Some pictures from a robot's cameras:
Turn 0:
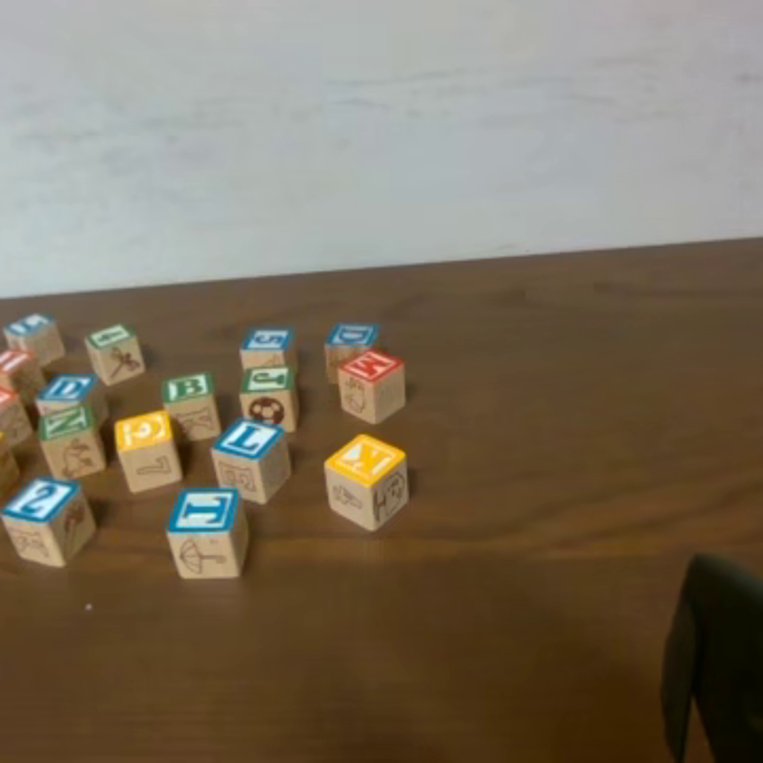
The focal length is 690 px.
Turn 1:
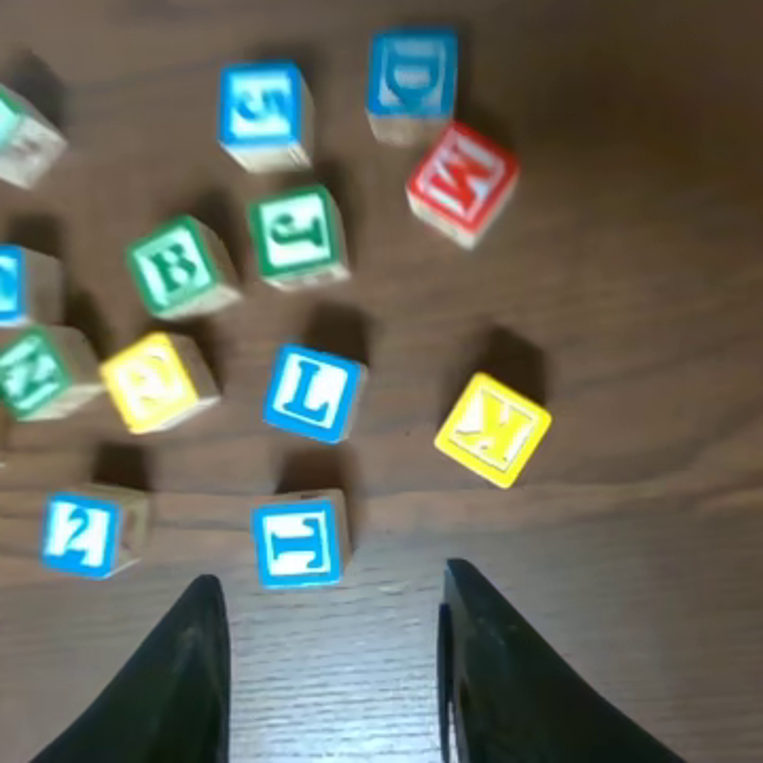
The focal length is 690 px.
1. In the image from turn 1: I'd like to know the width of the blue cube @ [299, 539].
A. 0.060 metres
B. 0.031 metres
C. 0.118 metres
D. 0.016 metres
B
